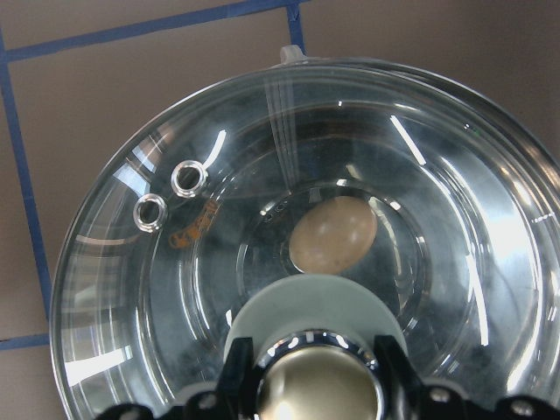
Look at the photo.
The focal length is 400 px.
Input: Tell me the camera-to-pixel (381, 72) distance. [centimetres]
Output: about 17.8 cm
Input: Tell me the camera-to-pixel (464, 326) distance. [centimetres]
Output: about 23.2 cm
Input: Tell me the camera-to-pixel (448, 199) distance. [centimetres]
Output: about 22.1 cm
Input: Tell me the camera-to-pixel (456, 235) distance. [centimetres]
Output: about 22.7 cm
